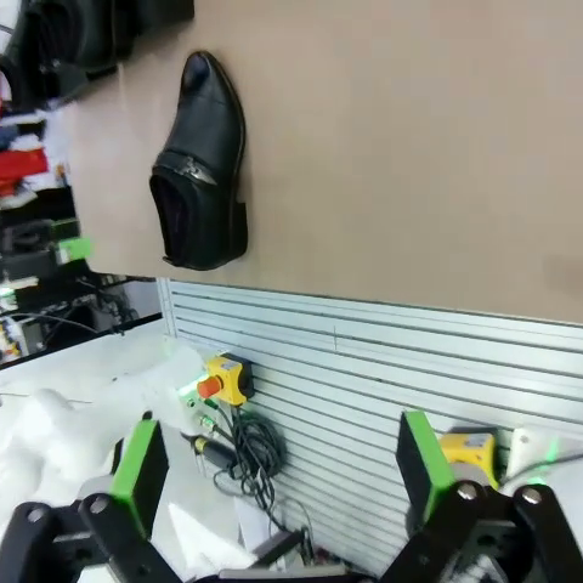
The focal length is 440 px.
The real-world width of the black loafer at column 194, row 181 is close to 3.9 inches.
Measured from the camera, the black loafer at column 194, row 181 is 18.6 inches away.
